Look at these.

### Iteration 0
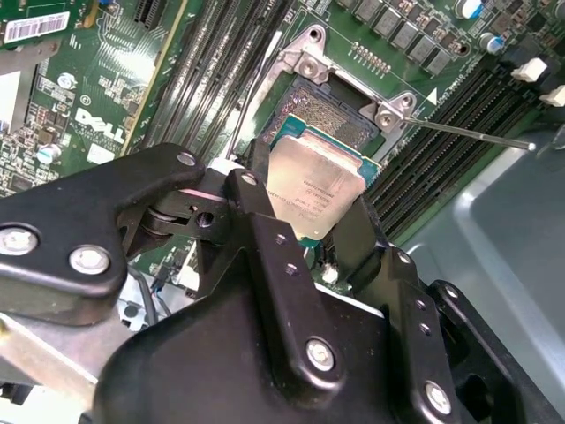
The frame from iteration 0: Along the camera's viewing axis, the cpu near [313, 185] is 0.147 m out.

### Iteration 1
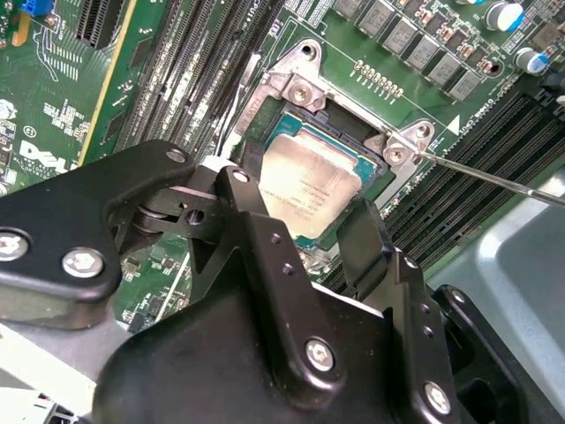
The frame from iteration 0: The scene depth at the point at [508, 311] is 0.149 m.
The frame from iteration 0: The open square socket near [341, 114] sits 0.177 m from the camera.
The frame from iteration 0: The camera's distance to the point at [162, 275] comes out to 0.243 m.
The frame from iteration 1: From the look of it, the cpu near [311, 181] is 0.147 m from the camera.
